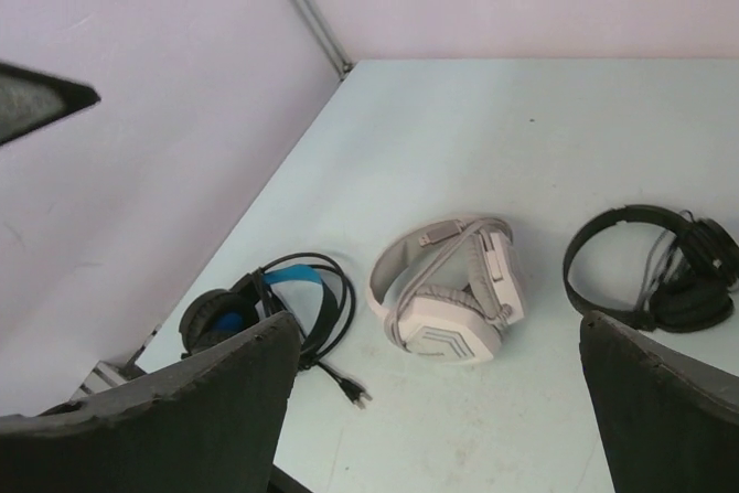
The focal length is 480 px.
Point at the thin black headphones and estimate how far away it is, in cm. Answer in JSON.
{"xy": [220, 314], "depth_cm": 60.7}
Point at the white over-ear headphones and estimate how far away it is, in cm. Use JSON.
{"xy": [447, 322], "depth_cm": 46.4}
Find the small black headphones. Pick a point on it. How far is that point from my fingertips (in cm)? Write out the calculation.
Where the fingertips would meet: pixel (437, 322), depth ≈ 14.9 cm
Small black headphones: pixel (684, 302), depth ≈ 42.0 cm
Ahead = object depth - fingertip depth = 42.0 - 14.9 = 27.1 cm
Right of the fingertips ≈ 21.8 cm
Down from the fingertips ≈ 1.5 cm
Distance = √(ahead² + right² + down²) = √(27.1² + 21.8² + 1.5²) = 34.8 cm
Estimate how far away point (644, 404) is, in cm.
10.1
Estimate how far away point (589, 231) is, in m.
0.542
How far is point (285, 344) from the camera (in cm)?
13.6
